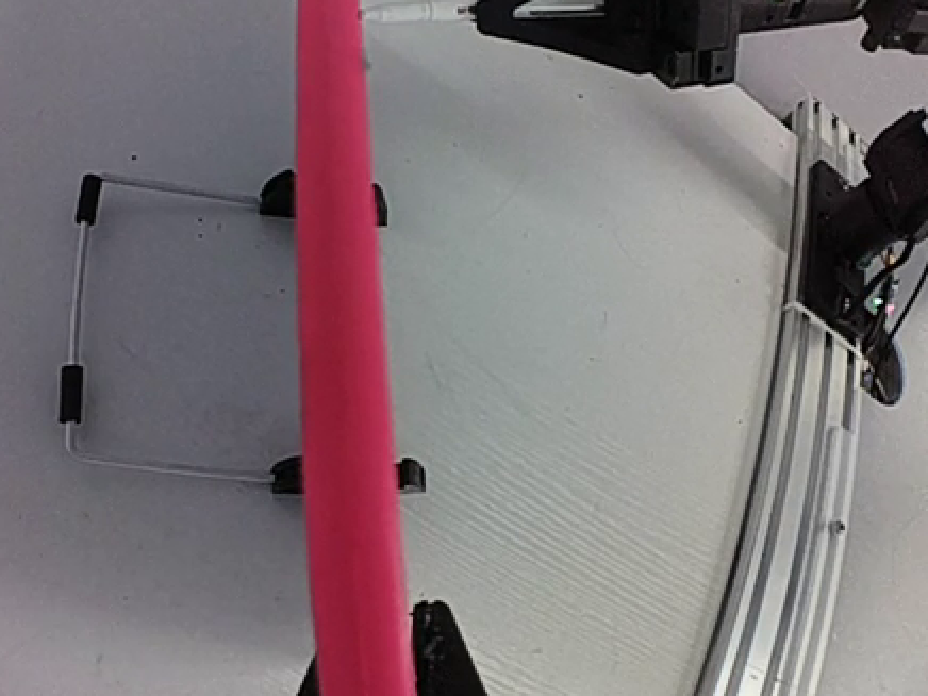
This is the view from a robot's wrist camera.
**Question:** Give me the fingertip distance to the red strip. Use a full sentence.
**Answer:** The gap between the jaw tips and the red strip is about 2.3 inches.

